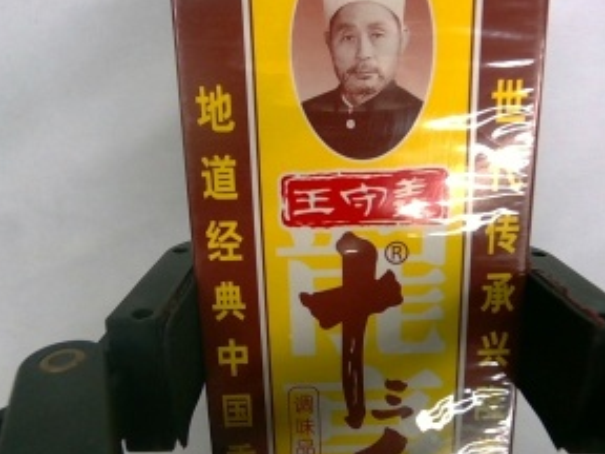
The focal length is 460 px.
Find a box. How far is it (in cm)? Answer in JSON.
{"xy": [362, 91], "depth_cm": 7.1}
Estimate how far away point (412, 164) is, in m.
0.074
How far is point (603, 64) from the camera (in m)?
0.117
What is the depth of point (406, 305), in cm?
7.9
